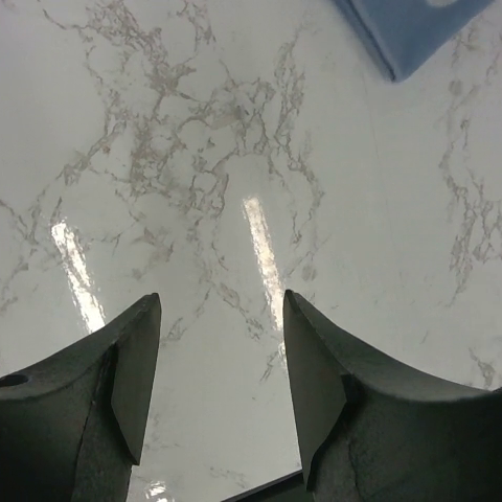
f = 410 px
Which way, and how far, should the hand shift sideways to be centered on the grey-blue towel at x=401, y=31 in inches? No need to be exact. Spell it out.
right by five inches
